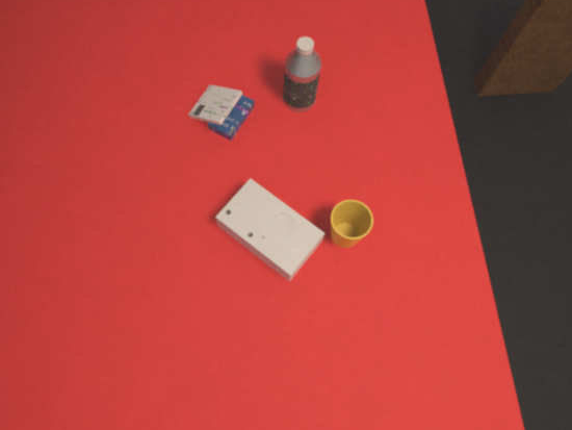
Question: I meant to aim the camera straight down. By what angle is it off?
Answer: ~21 deg

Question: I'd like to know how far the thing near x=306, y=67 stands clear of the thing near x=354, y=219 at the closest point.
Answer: ~24.0 centimetres

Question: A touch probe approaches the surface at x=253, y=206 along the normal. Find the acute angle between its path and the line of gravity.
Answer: ~0 deg

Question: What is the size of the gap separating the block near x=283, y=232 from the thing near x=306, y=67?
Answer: ~19.3 centimetres

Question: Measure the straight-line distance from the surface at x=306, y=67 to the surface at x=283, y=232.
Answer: ~30.5 centimetres

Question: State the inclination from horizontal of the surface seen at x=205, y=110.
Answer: ~23 deg

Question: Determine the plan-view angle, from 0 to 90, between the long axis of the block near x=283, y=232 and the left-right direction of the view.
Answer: ~38 deg

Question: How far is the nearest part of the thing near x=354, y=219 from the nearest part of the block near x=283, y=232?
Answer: ~1.3 centimetres

